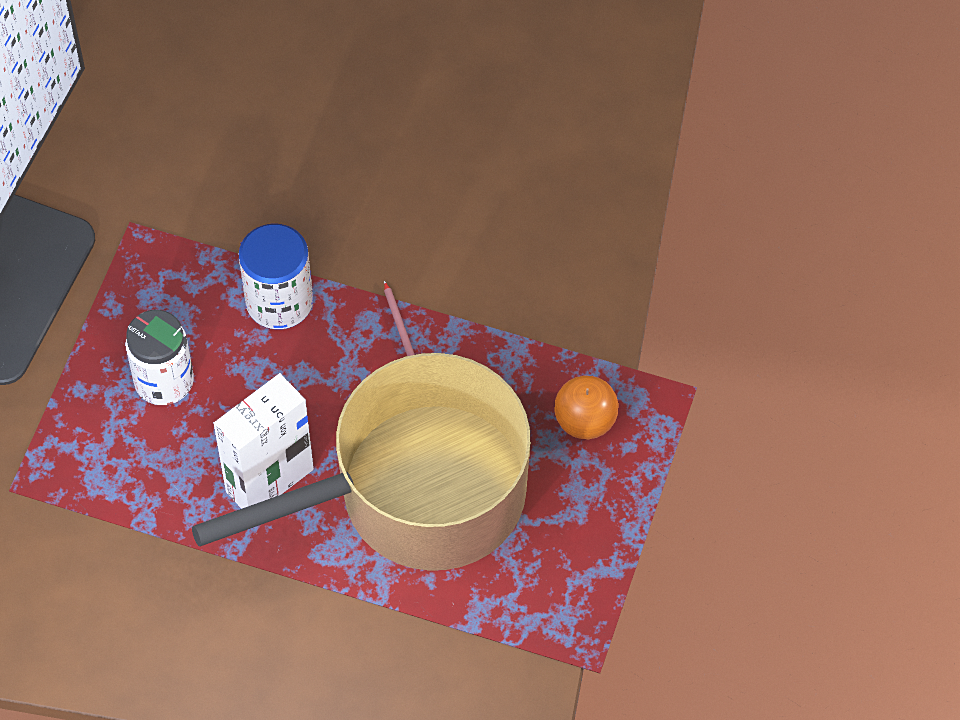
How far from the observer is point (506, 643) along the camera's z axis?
3.164 meters

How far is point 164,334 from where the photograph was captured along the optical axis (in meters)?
3.214

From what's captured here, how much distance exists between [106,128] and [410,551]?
65.0cm

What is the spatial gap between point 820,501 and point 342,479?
3.462 ft

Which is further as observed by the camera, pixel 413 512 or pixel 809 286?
pixel 809 286

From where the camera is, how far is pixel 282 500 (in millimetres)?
3100

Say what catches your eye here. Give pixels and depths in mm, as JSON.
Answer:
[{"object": "pot", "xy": [418, 465], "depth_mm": 3256}, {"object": "box", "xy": [264, 443], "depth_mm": 3120}]

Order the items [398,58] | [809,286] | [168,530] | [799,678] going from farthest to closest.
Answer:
[809,286], [799,678], [398,58], [168,530]

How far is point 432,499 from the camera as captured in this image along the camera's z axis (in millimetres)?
3237

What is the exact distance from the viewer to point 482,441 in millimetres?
3269

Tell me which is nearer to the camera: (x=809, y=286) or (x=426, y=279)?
(x=426, y=279)

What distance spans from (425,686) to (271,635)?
0.170m

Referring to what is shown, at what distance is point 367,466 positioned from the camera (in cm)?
325.6

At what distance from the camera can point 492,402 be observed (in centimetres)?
323.4

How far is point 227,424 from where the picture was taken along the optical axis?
3100 mm

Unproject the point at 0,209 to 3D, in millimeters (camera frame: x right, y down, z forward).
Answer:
(-518, -163, 3305)

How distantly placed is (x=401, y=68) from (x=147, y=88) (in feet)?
0.953

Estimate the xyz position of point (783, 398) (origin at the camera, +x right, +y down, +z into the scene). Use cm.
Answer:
(40.4, 5.1, 407.2)
